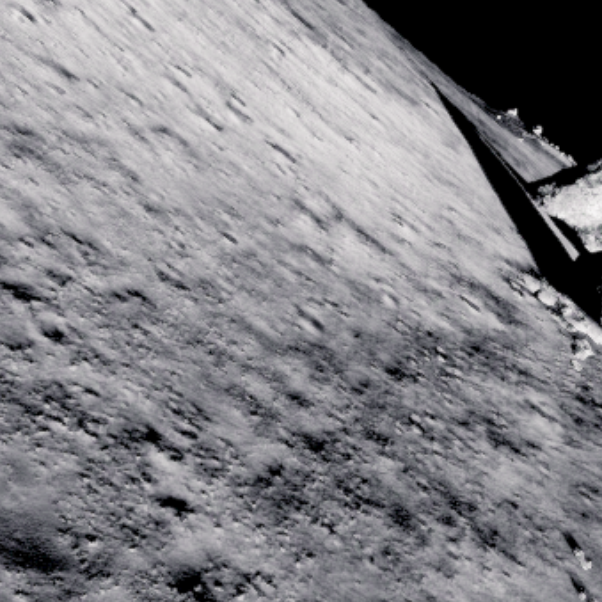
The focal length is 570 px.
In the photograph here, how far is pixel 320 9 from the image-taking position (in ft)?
99.2

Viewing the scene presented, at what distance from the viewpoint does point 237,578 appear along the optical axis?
8.21 meters

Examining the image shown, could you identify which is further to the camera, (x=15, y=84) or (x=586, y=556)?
(x=586, y=556)

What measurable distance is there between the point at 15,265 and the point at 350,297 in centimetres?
926

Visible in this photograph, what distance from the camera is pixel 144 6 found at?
56.9 feet

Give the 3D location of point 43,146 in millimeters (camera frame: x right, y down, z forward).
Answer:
(-5305, -3175, 11037)

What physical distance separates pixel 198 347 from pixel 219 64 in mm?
11915

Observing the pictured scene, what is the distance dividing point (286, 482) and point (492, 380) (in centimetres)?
990

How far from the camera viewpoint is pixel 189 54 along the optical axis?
58.1 feet

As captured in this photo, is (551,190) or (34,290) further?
(551,190)

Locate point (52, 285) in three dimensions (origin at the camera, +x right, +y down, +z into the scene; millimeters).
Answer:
(-4239, -272, 9178)

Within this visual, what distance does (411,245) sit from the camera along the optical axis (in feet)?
67.4

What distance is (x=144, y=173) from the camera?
13.0 m

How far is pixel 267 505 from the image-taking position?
9466 mm

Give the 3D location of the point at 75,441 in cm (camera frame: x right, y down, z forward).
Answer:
(-320, 198, 769)

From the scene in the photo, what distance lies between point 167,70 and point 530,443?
14892 mm

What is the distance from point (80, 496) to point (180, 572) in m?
1.72

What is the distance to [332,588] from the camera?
30.5 feet

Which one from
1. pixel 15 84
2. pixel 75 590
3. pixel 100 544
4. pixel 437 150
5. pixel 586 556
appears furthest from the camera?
pixel 437 150

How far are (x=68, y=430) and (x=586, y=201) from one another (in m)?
36.8

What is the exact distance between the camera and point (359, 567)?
10002mm

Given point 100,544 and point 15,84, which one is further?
point 15,84

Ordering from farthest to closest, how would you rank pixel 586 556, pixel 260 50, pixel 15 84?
1. pixel 260 50
2. pixel 586 556
3. pixel 15 84
